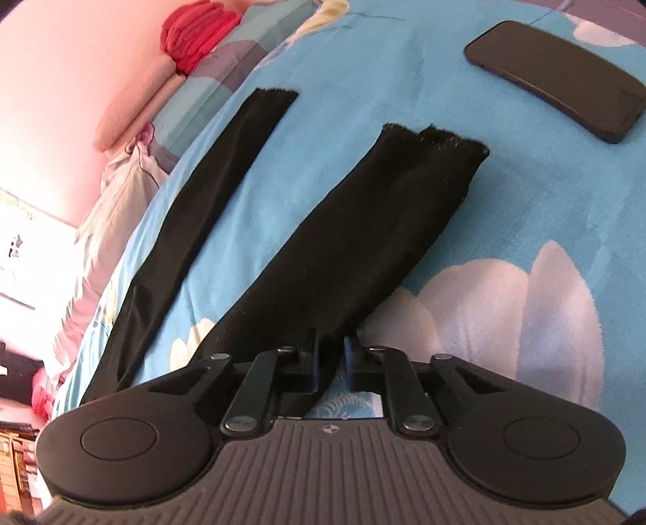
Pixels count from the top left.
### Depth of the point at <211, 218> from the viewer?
30.4 cm

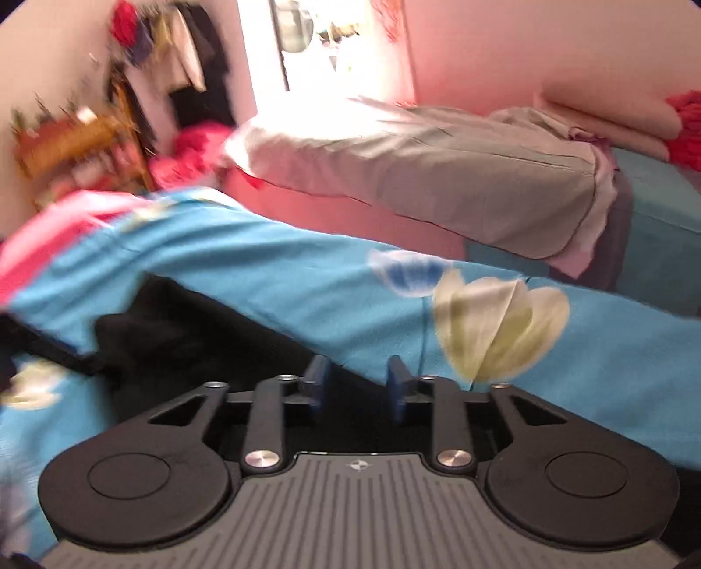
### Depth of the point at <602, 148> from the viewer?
62.3 cm

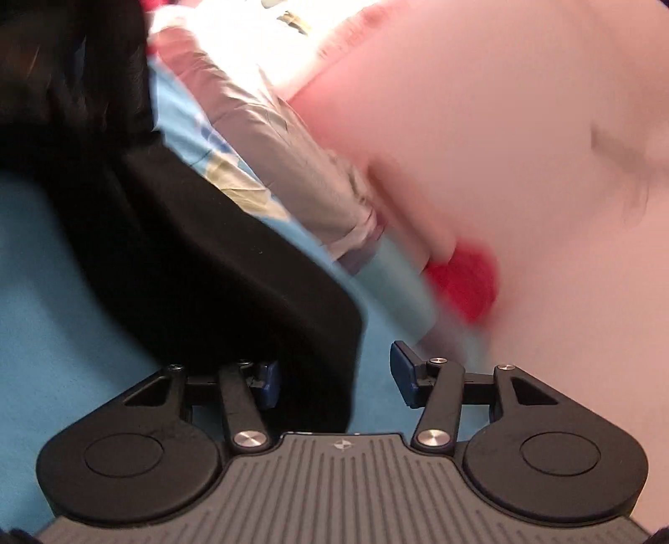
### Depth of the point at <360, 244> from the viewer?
78.6 cm

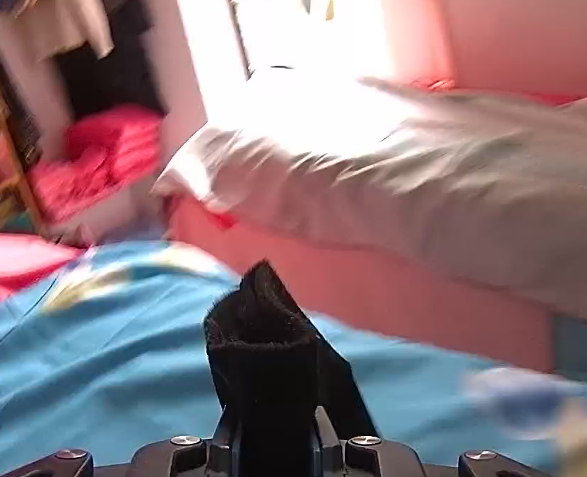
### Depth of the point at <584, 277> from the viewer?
68.3 cm

